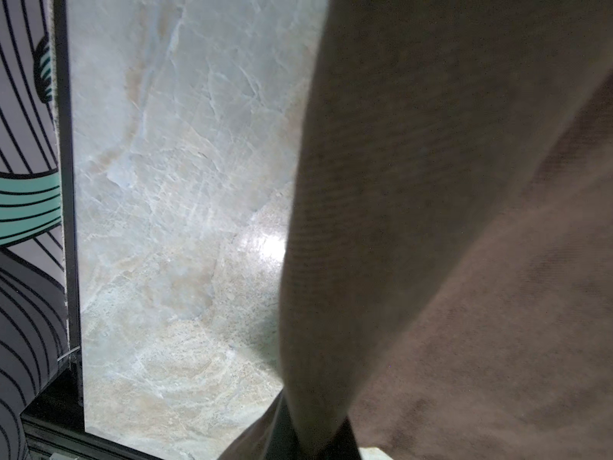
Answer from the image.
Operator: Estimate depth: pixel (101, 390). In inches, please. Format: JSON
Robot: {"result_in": 8.8}
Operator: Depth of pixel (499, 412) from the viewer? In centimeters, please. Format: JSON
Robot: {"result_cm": 14.6}
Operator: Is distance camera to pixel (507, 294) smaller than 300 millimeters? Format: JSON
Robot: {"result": true}
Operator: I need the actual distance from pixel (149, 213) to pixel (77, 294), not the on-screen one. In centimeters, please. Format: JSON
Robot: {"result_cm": 9.5}
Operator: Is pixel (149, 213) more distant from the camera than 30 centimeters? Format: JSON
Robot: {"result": false}
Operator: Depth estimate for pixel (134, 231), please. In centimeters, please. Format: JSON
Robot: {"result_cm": 14.9}
